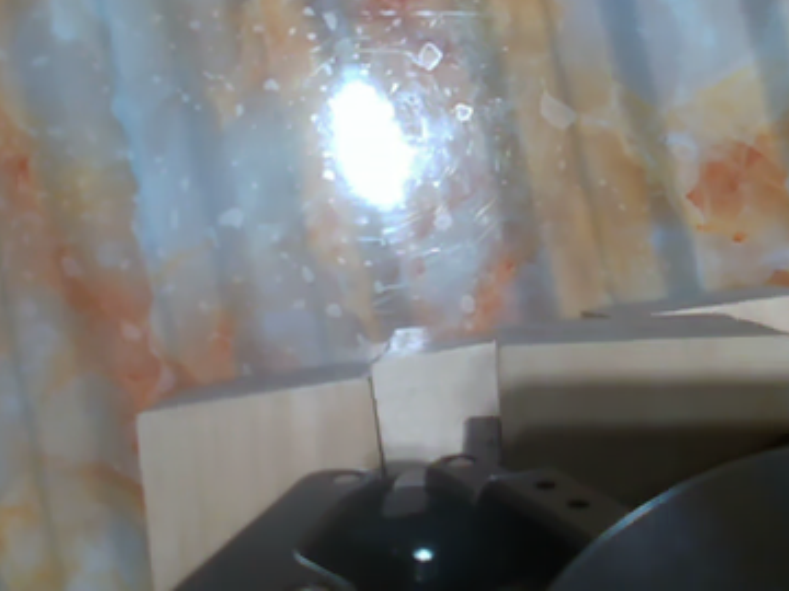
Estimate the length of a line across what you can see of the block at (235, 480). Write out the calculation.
Real size ≈ 5.8 cm
Opposite edges: (146, 495), (379, 456)
Apparent size = √((379 − 146)² + (495 − 456)²) = 236 px
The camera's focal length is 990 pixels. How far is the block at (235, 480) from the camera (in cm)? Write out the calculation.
Depth = focal length × real size ÷ apparent size = 990 × 5.8 ÷ 236 = 24.3 cm
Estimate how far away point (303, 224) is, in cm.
30.7
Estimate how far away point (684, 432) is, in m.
0.174
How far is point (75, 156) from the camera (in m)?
0.306
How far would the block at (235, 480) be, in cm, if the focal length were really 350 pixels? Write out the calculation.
Depth = focal length × real size ÷ apparent size = 350 × 5.8 ÷ 236 = 8.6 cm
